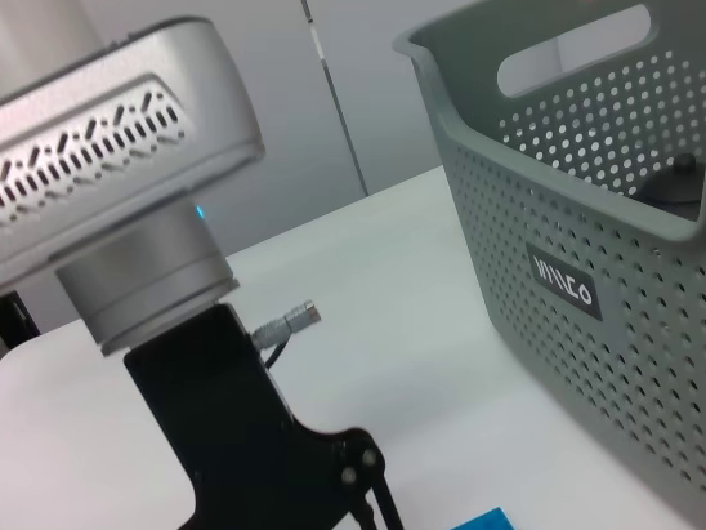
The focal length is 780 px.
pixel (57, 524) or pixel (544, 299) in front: pixel (544, 299)
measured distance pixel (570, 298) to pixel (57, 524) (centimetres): 32.5
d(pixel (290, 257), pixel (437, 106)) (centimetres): 32.9
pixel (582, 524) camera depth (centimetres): 34.4
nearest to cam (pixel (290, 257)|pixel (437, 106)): pixel (437, 106)
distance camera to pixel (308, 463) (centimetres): 28.0
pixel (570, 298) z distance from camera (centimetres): 33.0
